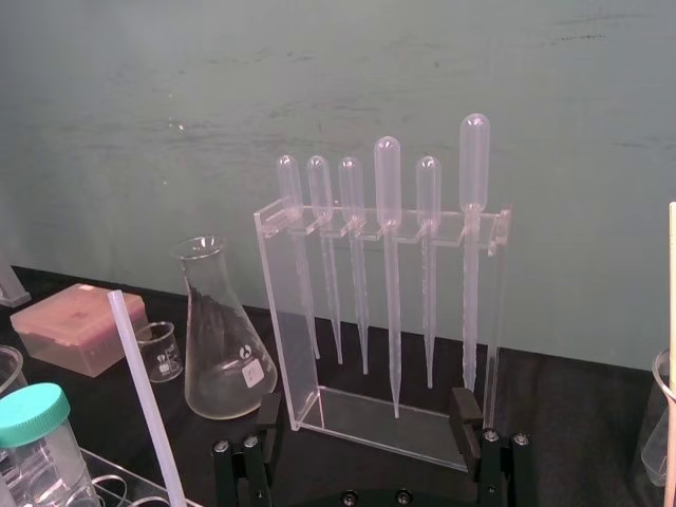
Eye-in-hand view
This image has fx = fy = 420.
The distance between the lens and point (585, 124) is 52.8cm.
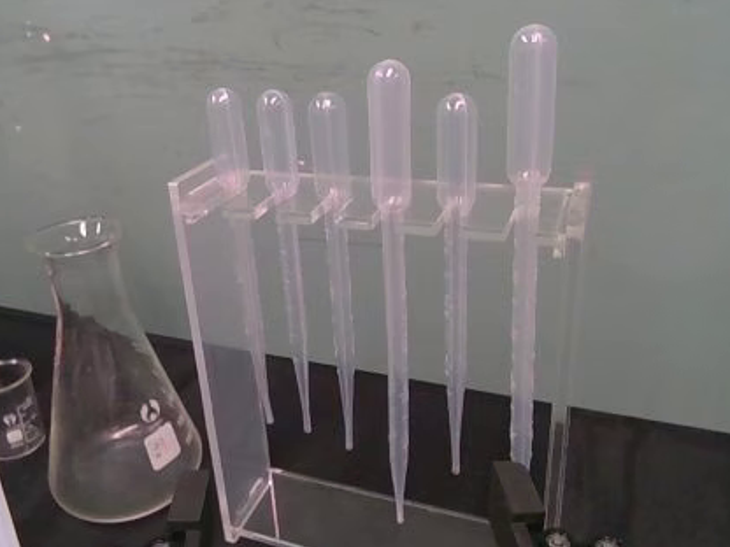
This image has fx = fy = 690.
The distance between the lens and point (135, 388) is 34.9cm.
